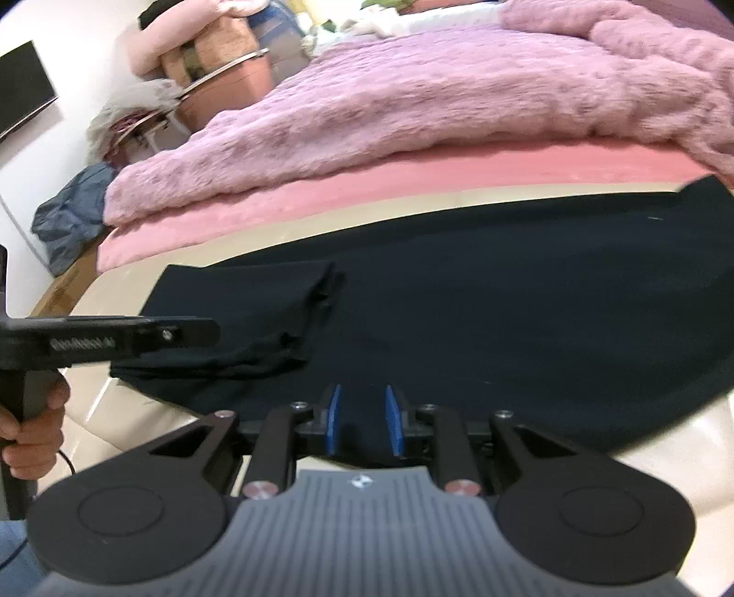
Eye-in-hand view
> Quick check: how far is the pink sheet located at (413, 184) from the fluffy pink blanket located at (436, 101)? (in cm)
11.3
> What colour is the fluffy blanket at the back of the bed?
The fluffy blanket is pink.
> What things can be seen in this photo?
There is a dark piece of clothing laid out on a bed, a fluffy pink blanket, a pink sheet, a pile of items in the background, a hand holding a black device on the left, and the gripper in front.
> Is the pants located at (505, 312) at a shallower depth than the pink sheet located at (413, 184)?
Yes
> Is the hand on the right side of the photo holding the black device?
No, the hand holding the black device is on the left side of the photo.
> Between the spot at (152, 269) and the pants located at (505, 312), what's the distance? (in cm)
54.0
